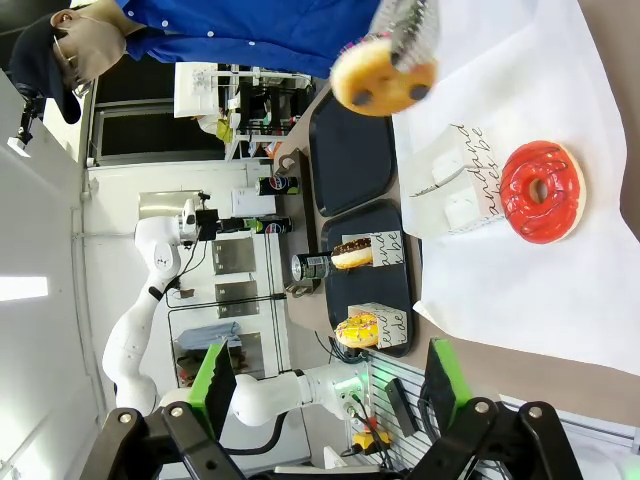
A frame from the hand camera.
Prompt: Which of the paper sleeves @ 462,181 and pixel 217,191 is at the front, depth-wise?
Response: the paper sleeves @ 462,181

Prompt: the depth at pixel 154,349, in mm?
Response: about 3988 mm

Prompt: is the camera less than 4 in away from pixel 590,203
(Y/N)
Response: N

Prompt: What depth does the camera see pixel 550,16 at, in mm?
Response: about 254 mm

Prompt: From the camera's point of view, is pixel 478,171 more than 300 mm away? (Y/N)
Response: Y

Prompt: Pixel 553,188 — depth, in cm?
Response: about 26.7 cm

